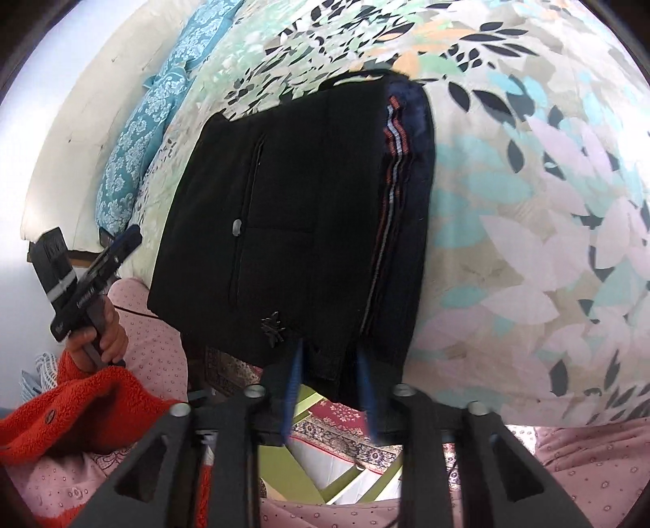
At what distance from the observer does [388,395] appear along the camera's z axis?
0.076m

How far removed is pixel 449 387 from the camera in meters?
0.128

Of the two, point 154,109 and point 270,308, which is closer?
point 270,308

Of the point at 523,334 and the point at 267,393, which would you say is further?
the point at 523,334

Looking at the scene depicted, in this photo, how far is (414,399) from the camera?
7.1 cm

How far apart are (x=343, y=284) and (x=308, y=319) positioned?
28 millimetres

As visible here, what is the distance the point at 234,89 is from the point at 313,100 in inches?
14.04

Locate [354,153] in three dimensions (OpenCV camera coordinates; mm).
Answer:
(15, -73, 132)

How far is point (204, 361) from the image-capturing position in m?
1.119

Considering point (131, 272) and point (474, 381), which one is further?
point (131, 272)

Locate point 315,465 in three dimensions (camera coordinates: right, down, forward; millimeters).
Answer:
(-45, 643, 693)

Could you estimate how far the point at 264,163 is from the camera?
0.166 meters

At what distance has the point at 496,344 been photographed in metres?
0.112

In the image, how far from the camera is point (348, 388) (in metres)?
0.124

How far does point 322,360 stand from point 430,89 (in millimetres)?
216

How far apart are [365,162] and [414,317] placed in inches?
3.57

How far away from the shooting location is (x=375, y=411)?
7.1cm

